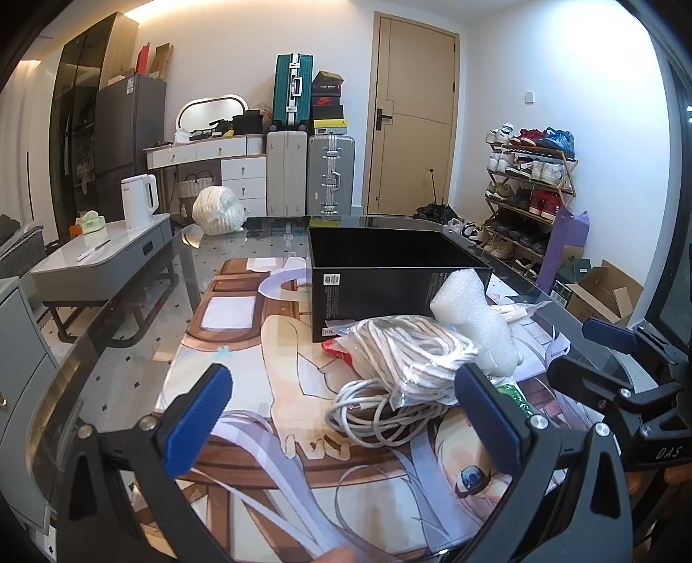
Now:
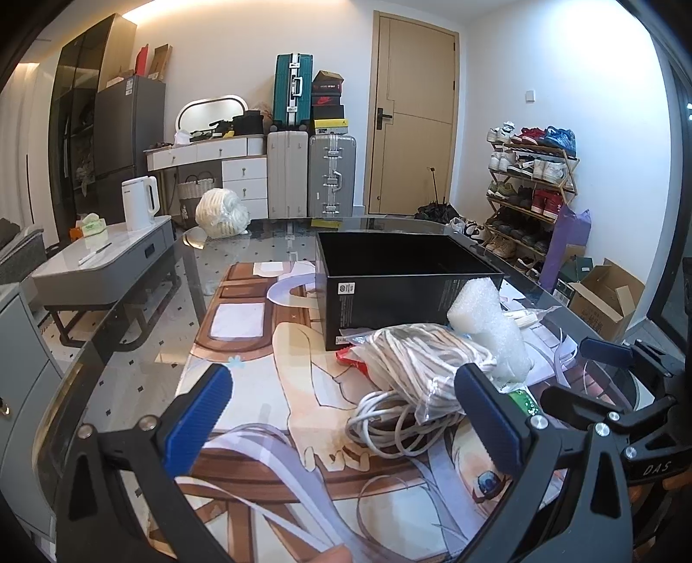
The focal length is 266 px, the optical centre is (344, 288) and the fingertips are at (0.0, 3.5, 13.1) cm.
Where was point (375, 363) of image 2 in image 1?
[357, 353]
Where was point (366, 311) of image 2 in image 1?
[354, 304]
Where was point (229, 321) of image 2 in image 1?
[221, 313]
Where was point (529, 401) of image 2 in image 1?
[518, 396]
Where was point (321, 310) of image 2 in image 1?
[309, 303]
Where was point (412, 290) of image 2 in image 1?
[398, 282]
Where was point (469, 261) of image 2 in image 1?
[459, 256]
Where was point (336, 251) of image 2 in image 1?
[324, 244]
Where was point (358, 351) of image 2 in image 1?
[342, 341]
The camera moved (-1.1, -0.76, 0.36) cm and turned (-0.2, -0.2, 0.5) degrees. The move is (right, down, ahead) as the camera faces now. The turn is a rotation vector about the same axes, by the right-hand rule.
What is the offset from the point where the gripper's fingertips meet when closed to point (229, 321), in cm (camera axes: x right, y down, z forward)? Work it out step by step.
Match in image 1: (221, 313)
Lens distortion: small
Corrected for the turn = (221, 313) rotated by (0.2, 0.2, -0.5) degrees = (222, 313)
Shift in y = 313 - 321 = -8 px, too small to triangulate
Depth by eye ~ 26.4 cm
Right of the camera ~ -12.2 cm
Down from the camera ~ 3.5 cm
Offset = (right, down, depth) - fingertips = (-12.2, 3.5, 26.4) - (0.0, 3.5, 13.1) = (-12.2, 0.0, 13.3) cm
If I closed now, would that point be between the fingertips? no
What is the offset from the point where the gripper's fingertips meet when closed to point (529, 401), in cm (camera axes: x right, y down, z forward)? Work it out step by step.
Match in image 1: (518, 396)
Lens distortion: too large to triangulate
Depth by eye ~ 17.1 cm
Right of the camera ~ 15.8 cm
Down from the camera ~ 9.7 cm
Offset = (right, down, depth) - fingertips = (15.8, 9.7, 17.1) - (0.0, 3.5, 13.1) = (15.8, 6.2, 4.0) cm
If I closed now, would that point be between the fingertips? no
